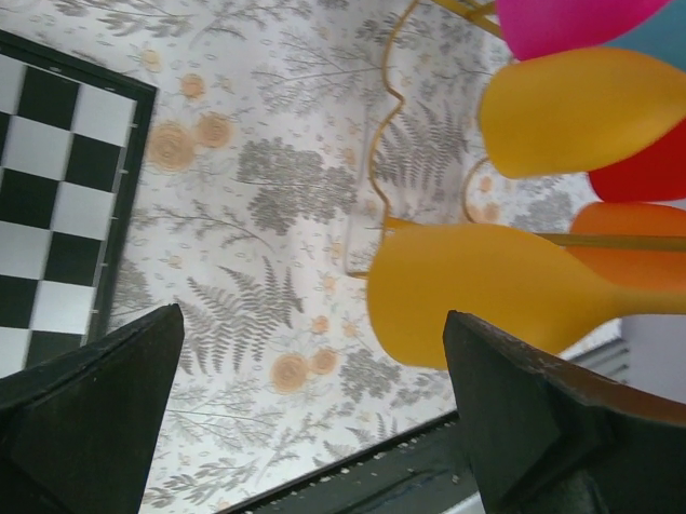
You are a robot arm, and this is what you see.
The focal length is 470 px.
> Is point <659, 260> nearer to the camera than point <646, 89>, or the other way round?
point <646, 89>
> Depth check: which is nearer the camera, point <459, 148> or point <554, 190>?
point <459, 148>
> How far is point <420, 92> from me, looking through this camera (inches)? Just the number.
20.6
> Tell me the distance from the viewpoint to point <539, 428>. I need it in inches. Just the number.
3.4
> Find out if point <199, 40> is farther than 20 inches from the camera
No
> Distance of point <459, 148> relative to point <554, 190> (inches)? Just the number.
8.0
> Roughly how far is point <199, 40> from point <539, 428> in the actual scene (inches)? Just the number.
15.6
